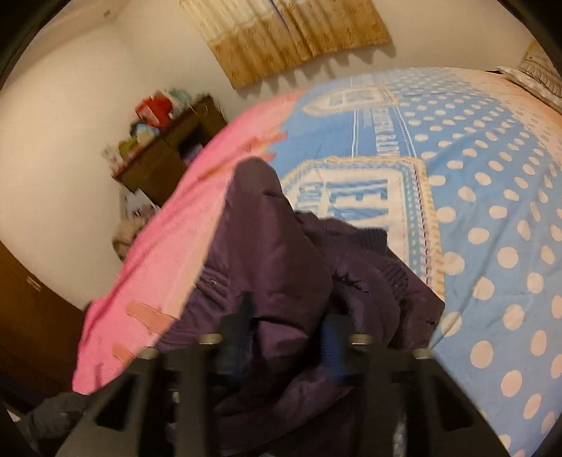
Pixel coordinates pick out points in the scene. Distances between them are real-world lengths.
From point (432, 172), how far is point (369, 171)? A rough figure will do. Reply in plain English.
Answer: I'd say 0.11 meters.
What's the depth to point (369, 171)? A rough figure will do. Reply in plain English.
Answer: Depth: 0.34 meters.
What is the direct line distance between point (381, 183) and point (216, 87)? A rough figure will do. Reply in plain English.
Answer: My estimate is 2.03 meters.
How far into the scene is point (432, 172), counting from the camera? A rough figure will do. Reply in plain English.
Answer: 0.28 meters from the camera.
